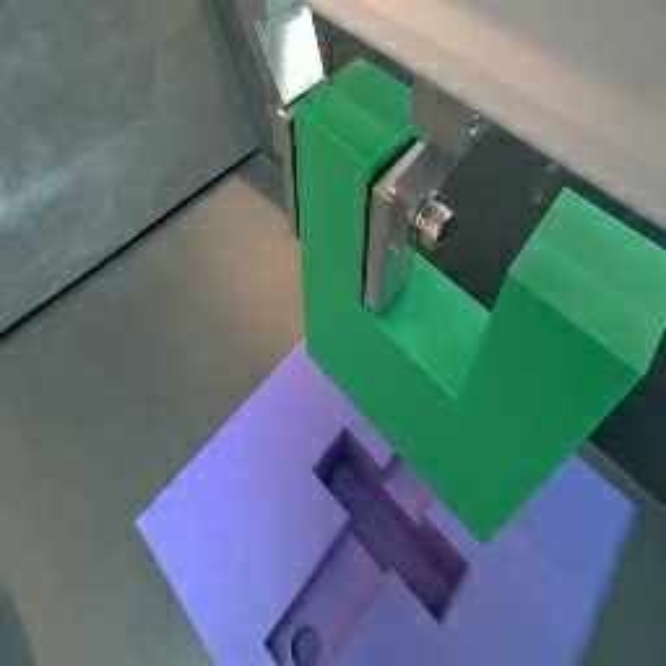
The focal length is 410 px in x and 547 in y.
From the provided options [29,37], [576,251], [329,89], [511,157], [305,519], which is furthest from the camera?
[29,37]

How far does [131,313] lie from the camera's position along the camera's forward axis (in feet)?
1.32

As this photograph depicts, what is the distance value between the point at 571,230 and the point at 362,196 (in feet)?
0.18

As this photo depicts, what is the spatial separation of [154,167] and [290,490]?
0.34 meters

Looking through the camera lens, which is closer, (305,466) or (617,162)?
(617,162)

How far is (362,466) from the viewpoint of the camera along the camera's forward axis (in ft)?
0.97

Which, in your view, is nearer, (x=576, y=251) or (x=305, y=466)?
(x=576, y=251)

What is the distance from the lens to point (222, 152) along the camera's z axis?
19.54 inches

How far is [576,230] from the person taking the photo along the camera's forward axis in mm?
103

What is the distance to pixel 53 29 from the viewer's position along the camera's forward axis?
1.357ft

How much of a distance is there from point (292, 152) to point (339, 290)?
0.136ft

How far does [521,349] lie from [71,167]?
0.46 meters

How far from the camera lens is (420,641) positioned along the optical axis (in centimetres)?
22.9

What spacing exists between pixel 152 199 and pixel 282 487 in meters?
0.31

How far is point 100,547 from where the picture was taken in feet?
0.99

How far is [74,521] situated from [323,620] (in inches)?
8.03

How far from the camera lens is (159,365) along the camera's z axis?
376mm

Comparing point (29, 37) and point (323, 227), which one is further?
point (29, 37)

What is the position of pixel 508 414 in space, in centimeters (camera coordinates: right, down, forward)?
(5.4, 1.8, 12.0)

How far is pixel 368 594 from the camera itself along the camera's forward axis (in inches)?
10.16

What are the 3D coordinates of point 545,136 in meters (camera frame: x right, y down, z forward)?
(0.037, -0.025, 0.068)

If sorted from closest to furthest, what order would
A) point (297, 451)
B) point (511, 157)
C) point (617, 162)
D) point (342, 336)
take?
point (617, 162), point (342, 336), point (297, 451), point (511, 157)

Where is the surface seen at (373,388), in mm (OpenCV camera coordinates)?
(20, 18, 172)
